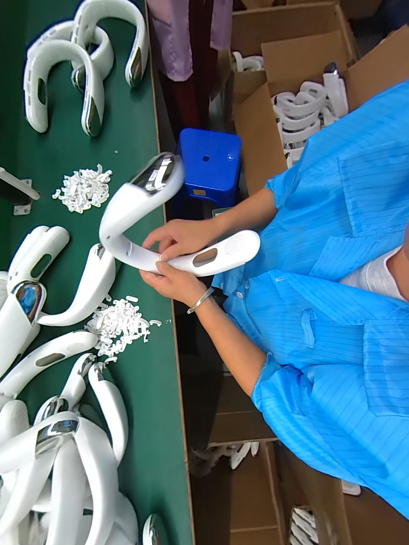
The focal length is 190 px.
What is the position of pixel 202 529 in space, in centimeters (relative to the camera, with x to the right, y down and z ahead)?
(-0.8, 89.7, 67.0)

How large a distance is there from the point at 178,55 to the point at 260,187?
0.691 meters

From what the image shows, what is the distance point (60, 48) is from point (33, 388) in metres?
0.788

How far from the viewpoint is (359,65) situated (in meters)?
0.971

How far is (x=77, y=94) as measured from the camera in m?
0.529

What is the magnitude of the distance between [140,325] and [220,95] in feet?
4.501

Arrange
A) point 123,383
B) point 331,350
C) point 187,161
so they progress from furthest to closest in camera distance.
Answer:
1. point 187,161
2. point 123,383
3. point 331,350

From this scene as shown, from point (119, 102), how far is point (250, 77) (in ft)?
2.797

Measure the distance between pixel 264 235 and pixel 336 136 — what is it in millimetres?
154

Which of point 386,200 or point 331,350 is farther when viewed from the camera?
point 331,350

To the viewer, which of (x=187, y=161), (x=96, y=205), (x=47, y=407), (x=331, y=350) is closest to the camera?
(x=331, y=350)

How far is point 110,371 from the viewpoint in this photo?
0.408 metres

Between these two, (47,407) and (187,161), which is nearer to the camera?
(47,407)

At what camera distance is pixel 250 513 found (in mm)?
713

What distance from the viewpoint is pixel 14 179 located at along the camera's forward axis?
44.0cm

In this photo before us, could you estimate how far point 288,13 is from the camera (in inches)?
46.92

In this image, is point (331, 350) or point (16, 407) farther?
point (16, 407)

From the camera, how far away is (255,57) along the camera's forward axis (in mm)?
1407

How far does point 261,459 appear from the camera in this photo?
0.864 meters

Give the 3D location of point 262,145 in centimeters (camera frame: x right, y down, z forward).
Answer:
(29.1, -63.8, 95.8)

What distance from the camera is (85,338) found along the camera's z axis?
38.6 cm

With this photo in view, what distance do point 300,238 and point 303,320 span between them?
0.113 m

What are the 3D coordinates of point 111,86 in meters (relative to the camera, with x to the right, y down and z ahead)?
(-0.269, -0.537, 0.546)
